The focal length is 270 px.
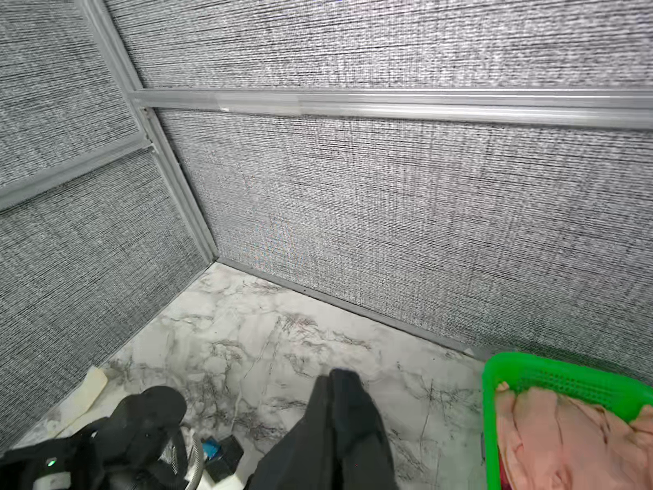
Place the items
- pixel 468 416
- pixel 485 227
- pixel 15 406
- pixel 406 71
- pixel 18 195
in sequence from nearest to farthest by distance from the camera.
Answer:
pixel 406 71 → pixel 485 227 → pixel 468 416 → pixel 18 195 → pixel 15 406

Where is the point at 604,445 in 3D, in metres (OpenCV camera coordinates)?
(0.371, 0.249, 0.353)

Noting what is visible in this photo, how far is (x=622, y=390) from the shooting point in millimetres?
399

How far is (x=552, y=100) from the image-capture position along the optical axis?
11.63 inches

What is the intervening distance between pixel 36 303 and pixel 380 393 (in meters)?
0.746

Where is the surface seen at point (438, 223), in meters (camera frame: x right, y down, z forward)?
(0.198, -0.036, 0.473)

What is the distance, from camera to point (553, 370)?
0.430 metres

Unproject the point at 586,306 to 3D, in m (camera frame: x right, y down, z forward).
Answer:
(0.423, 0.093, 0.427)

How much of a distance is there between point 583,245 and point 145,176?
0.940 metres

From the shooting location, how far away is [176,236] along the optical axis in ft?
2.791

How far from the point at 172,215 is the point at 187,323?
0.298 metres

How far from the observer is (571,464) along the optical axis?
342mm

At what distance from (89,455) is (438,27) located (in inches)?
24.19

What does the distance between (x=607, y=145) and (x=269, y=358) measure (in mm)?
667

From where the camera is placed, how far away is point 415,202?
47.4 centimetres

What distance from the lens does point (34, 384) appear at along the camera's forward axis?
640 millimetres

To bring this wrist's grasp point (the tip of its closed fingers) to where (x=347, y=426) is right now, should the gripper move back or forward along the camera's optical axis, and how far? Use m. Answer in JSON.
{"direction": "back", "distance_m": 0.025}

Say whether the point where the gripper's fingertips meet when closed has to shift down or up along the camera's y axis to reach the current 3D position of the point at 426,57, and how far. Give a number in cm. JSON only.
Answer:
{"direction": "up", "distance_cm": 27.4}

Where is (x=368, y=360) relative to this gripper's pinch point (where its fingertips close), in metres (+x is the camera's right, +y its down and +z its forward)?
(0.087, 0.186, 0.503)

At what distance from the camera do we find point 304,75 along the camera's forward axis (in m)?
0.441

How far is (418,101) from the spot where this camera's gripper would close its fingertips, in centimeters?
37.6

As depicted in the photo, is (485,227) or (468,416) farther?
(468,416)

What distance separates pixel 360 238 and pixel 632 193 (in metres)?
0.408

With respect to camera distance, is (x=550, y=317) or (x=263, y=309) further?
(x=263, y=309)

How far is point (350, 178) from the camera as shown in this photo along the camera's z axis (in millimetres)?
516

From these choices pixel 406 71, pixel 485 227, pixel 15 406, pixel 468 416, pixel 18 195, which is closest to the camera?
pixel 406 71

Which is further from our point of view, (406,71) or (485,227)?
(485,227)
